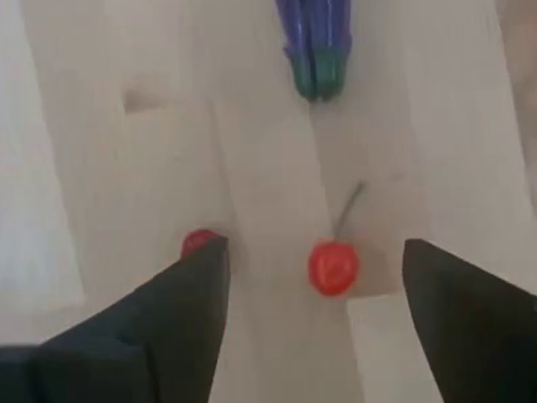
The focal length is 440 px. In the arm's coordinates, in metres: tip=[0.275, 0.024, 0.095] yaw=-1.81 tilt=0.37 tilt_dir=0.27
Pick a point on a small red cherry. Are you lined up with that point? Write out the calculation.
Small red cherry: pixel (332, 269)
Going straight down, the gripper lands at: (344, 221)
Offset right in the picture ≈ -0.004 m
Offset up in the picture ≈ -0.019 m
Picture right, in the arm's axes = (cos(yaw), sin(yaw)) = (cos(-1.81), sin(-1.81)) = (-0.237, -0.972)
Picture up, in the arm's axes = (-sin(yaw), cos(yaw)) = (0.972, -0.237)
Move = offset right × picture right + offset up × picture up = -0.004 × (-0.237, -0.972) + (-0.019) × (0.972, -0.237) = (-0.018, 0.008) m
New position = tip + move = (0.275, 0.024) + (-0.018, 0.008) = (0.257, 0.032) m
Length of the move = √((-0.018)² + 0.008²) = 0.01970 m
Lined up (within 0.02 m)? 0.01970 < 0.02, so yes
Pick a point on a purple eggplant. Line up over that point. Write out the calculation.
Purple eggplant: pixel (310, 16)
Going straight down, the gripper lands at: (344, 221)
Offset right in the picture ≈ -0.013 m
Offset up in the picture ≈ 0.088 m
Picture right, in the arm's axes = (cos(yaw), sin(yaw)) = (cos(-1.81), sin(-1.81)) = (-0.237, -0.972)
Picture up, in the arm's axes = (-sin(yaw), cos(yaw)) = (0.972, -0.237)
Move = offset right × picture right + offset up × picture up = -0.013 × (-0.237, -0.972) + 0.088 × (0.972, -0.237) = (0.089, -0.008) m
New position = tip + move = (0.275, 0.024) + (0.089, -0.008) = (0.364, 0.016) m
Length of the move = √(0.089² + (-0.008)²) = 0.089 m
Lined up before the move (within 0.02 m)? 0.089 ≥ 0.02, so no
